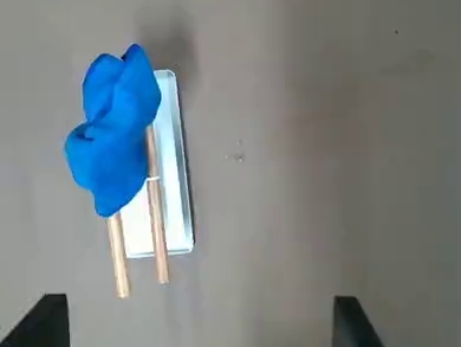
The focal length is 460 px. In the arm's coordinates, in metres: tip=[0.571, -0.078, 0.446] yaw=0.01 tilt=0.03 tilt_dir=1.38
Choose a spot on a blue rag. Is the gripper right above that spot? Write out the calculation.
Blue rag: pixel (105, 153)
Spot straight below the gripper: (225, 159)
Gap right in the image ≈ -0.110 m
Gap up in the image ≈ 0.025 m
Image right, in the arm's axes = (cos(yaw), sin(yaw)) = (cos(0.01), sin(0.01)) = (1.000, 0.010)
Image up, in the arm's axes = (-sin(yaw), cos(yaw)) = (-0.010, 1.000)
Move = gap right × image right + gap up × image up = -0.110 × (1.000, 0.010) + 0.025 × (-0.010, 1.000) = (-0.110, 0.024) m
New position = tip + move = (0.571, -0.078) + (-0.110, 0.024) = (0.461, -0.054) m
Distance to move = √((-0.110)² + 0.024²) = 0.113 m
Lined up (within 0.02 m)? 0.113 ≥ 0.02, so no
